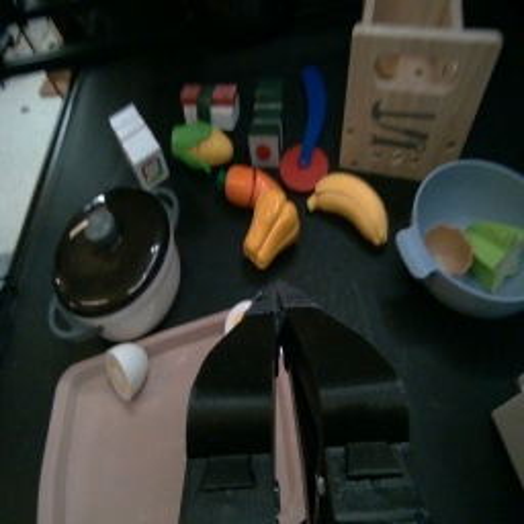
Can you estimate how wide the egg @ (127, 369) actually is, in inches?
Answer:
1.4 inches
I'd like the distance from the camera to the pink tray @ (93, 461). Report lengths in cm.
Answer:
27.1 centimetres
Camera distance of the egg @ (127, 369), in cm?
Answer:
27.8 centimetres
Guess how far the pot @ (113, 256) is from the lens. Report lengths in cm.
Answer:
28.7 centimetres
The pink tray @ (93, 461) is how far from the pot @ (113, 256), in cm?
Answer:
13.2 centimetres
